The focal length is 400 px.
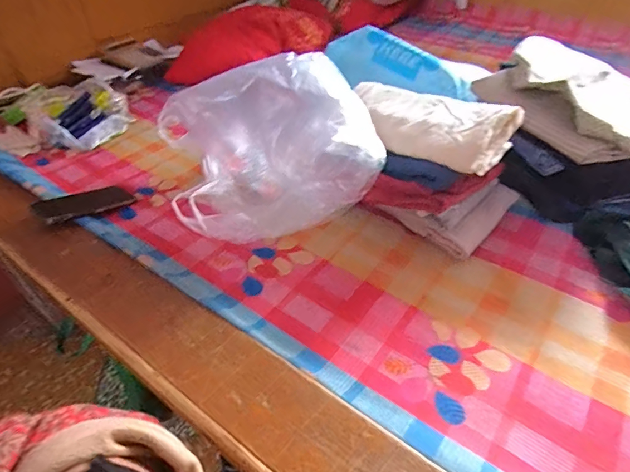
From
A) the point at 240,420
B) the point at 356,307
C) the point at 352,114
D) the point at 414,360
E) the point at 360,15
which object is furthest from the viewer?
the point at 360,15

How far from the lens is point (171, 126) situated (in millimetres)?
847

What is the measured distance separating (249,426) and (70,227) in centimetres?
49.8

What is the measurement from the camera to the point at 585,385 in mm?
506

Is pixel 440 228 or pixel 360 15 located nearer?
pixel 440 228

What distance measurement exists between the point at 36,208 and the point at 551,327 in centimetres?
88.5

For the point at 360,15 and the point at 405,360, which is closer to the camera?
the point at 405,360

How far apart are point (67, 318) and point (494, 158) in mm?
1458

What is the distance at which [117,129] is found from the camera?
104.7 cm

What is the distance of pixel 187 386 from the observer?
0.493 m

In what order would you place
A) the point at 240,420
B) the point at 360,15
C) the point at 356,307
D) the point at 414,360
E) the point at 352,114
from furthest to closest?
the point at 360,15 → the point at 352,114 → the point at 356,307 → the point at 414,360 → the point at 240,420

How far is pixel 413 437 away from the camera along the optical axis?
446 mm

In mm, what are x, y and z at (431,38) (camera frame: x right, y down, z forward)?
(448, -762, 1530)

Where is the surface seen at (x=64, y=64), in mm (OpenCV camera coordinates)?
(-683, -468, 1086)

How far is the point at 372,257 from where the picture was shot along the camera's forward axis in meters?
0.685

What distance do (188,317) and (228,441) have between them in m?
0.186

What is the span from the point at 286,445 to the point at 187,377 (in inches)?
6.09

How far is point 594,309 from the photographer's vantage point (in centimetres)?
58.7

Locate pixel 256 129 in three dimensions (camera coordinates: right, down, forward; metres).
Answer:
(-0.107, -0.195, 0.727)

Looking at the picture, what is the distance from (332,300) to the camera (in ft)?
2.016

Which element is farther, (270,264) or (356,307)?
(270,264)

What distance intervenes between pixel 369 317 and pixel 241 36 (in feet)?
3.409

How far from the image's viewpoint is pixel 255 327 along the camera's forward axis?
1.869 ft
